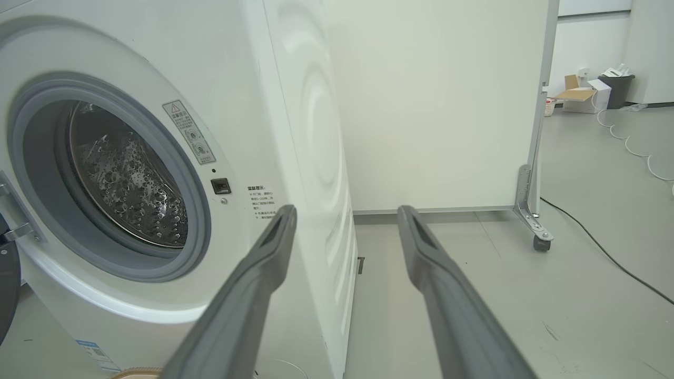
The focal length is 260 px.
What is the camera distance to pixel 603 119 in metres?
2.00

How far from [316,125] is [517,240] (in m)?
0.82

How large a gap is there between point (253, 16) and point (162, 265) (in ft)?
1.28

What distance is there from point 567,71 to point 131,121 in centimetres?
373.4

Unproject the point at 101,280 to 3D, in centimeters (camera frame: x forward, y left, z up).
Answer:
(45.9, 42.5, -13.5)

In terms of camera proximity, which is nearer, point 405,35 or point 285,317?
point 285,317

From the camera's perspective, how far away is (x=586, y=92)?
231.1 centimetres

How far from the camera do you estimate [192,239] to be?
377 millimetres

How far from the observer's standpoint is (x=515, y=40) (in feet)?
2.28

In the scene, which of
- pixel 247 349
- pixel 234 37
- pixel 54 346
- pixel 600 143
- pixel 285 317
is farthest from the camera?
pixel 600 143

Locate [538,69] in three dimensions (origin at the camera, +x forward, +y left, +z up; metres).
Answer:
(0.718, -0.594, 0.399)

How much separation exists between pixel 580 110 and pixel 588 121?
0.55m

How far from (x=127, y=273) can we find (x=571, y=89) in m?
3.70

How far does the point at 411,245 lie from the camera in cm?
9.4

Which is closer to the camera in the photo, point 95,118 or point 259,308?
point 259,308

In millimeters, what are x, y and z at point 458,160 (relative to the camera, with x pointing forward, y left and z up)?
(871, -426, 160)

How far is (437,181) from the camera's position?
0.92 metres

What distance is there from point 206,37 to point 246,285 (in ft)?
0.90

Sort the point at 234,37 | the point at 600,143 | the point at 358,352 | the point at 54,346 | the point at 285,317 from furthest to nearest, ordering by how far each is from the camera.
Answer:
the point at 600,143, the point at 54,346, the point at 358,352, the point at 285,317, the point at 234,37

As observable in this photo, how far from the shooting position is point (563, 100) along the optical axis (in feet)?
8.03

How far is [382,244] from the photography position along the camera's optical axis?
0.96 m

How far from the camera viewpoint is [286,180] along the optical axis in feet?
0.99

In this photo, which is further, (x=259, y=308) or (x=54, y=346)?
(x=54, y=346)
